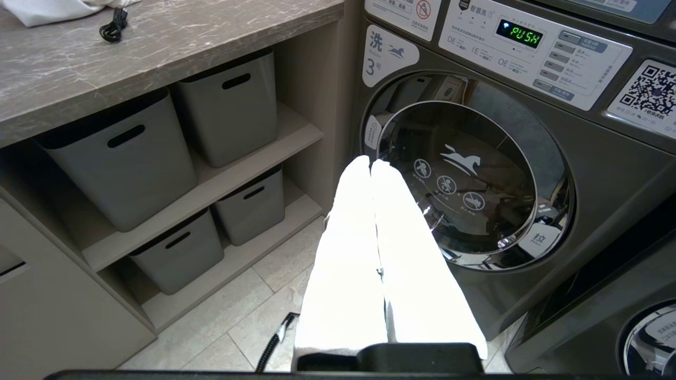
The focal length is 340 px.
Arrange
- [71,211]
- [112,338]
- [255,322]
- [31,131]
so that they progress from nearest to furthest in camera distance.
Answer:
[31,131] → [71,211] → [112,338] → [255,322]

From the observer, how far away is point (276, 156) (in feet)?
3.504

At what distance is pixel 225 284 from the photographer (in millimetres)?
1248

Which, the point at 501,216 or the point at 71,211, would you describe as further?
the point at 71,211

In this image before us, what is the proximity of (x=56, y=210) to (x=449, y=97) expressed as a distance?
97.6cm

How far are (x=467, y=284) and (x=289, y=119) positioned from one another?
0.762 meters

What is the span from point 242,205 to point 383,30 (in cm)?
69.8

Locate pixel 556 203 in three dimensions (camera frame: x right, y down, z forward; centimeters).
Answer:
(43.2, 2.3, 68.1)

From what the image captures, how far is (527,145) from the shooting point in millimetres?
657

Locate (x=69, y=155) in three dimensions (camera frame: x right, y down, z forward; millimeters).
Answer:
(-493, -67, 633)

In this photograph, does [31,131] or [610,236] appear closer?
[31,131]

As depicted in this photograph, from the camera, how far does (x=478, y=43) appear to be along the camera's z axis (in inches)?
23.72

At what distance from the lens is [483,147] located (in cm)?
73.7

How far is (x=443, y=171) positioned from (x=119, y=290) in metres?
0.923

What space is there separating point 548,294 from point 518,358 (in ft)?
0.923

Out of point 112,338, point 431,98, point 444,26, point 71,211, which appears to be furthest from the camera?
point 112,338

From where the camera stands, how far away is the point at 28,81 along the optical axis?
53.4 cm

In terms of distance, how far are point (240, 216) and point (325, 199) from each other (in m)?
0.346

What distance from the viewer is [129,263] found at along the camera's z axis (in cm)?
122.4

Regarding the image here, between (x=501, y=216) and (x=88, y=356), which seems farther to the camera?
(x=88, y=356)

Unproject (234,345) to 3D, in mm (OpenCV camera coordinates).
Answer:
(-336, 500, 1129)

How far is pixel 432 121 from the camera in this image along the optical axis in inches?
31.26

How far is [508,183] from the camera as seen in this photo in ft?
2.418
